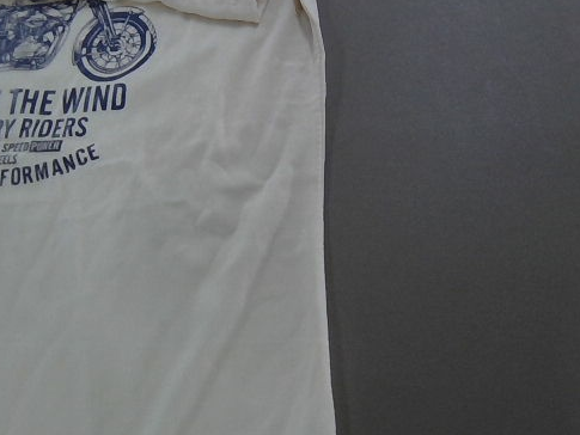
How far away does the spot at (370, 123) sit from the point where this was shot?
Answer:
11.4 in.
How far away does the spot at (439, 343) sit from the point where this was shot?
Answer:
9.8 in.
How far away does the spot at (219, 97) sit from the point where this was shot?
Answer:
12.1 in.
